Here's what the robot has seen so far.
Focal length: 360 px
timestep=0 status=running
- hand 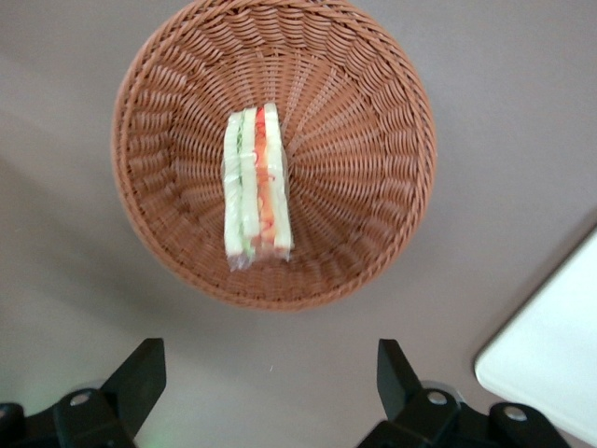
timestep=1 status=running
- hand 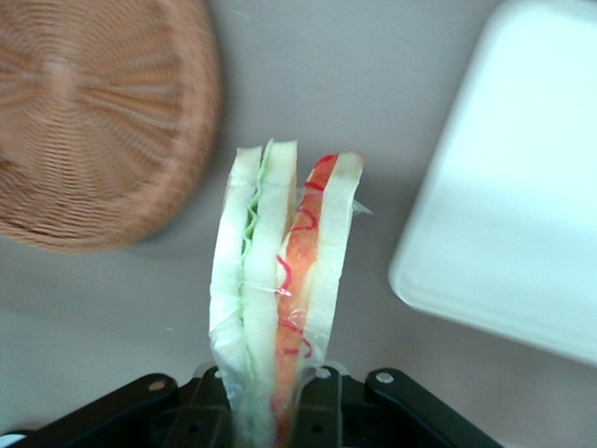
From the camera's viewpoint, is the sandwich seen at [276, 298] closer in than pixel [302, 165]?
Yep
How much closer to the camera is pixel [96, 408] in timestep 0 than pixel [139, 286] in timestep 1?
11.4 inches
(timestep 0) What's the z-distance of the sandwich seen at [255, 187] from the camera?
Approximately 11.4 inches
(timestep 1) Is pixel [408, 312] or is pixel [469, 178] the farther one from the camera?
Pixel [408, 312]
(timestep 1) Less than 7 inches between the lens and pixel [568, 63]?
Nope
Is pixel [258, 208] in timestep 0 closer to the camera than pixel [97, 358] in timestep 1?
Yep
